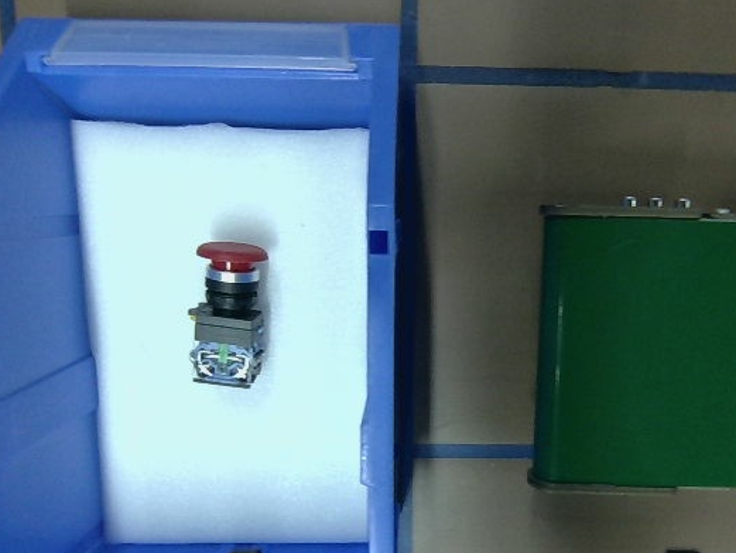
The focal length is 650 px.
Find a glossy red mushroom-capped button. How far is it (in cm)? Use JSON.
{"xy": [238, 258], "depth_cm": 35.2}
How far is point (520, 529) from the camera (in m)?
0.45
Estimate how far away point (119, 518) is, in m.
0.41
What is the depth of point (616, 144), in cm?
40.2
